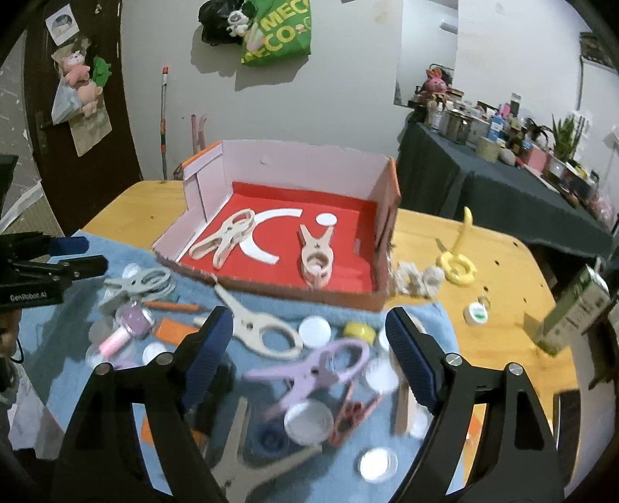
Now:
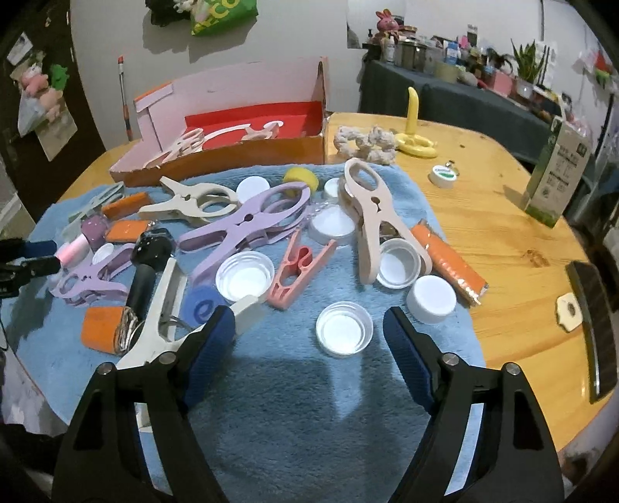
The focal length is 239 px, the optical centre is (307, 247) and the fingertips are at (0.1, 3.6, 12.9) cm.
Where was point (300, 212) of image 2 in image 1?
[358, 371]
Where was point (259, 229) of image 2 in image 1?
[323, 384]
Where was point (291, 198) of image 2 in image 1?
[351, 353]
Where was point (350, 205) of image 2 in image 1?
[398, 366]
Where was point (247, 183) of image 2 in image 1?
[310, 325]
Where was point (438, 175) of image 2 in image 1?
[472, 316]
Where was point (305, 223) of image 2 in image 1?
[360, 376]
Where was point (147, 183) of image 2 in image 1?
[196, 277]
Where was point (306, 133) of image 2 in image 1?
[360, 246]
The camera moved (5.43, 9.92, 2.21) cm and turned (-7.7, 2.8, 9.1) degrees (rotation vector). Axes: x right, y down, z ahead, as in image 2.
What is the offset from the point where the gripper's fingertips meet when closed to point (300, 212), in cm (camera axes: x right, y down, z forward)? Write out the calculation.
Same point in image 1: (358, 371)
Lens distortion: too large to triangulate
Estimated depth ≈ 17.8 cm
Right of the camera = (x - centre x) * depth / focal length = (300 - 307) * 17.8 / 239 = -0.5 cm
Down from the camera = (y - centre y) * depth / focal length = (212 - 247) * 17.8 / 239 = -2.6 cm
From the fingertips = (right, down, depth) - fingertips = (-0.5, -2.6, 17.8) - (0.1, 3.6, 12.9) = (-0.6, -6.2, 4.9) cm
Between the fingers? no
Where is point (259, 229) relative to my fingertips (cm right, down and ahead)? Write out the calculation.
Same point in image 1: (323, 384)
Lens distortion: too large to triangulate
Estimated depth ≈ 16.6 cm
Right of the camera = (x - centre x) * depth / focal length = (259 - 307) * 16.6 / 239 = -3.3 cm
Down from the camera = (y - centre y) * depth / focal length = (229 - 247) * 16.6 / 239 = -1.3 cm
From the fingertips = (right, down, depth) - fingertips = (-3.3, -1.3, 16.6) - (0.1, 3.6, 12.9) = (-3.4, -4.9, 3.7) cm
Between the fingers? no
